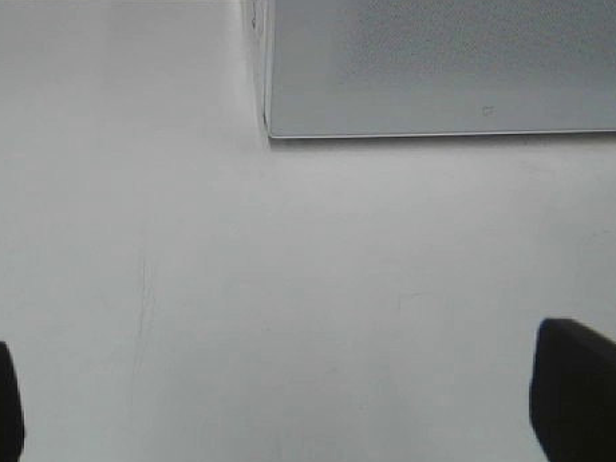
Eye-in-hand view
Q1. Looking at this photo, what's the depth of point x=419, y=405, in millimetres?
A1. 398 mm

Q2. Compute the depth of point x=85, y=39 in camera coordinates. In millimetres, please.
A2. 628 mm

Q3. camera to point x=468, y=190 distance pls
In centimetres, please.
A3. 51.7 cm

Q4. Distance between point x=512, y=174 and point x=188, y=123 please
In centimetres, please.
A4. 26.8 cm

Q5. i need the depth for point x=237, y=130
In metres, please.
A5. 0.552 m

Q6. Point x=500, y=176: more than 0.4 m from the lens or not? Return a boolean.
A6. true

